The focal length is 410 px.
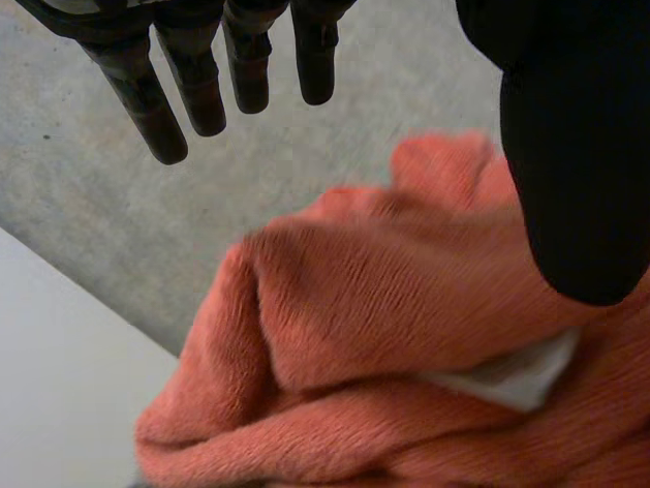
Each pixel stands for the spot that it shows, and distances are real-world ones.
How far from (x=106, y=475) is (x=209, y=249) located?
0.869 ft

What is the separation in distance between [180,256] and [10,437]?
0.814ft

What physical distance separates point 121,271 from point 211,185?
16.1cm

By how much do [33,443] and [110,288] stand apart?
0.669ft

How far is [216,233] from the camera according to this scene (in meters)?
0.528

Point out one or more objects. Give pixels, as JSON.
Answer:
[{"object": "orange cloth", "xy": [408, 314]}, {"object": "white label", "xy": [512, 372]}]

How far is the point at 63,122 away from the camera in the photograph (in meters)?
0.496

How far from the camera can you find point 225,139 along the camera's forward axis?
515mm

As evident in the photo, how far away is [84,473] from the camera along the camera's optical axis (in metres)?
0.369

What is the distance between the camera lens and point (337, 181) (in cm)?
53.3

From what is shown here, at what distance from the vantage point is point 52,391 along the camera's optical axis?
40.1cm

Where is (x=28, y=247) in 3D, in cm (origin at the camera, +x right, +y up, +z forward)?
(-37.3, -0.4, 50.7)

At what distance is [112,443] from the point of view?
0.403 metres

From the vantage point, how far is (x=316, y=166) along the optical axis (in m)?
0.529

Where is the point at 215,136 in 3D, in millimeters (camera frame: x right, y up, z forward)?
(-139, 135, 513)
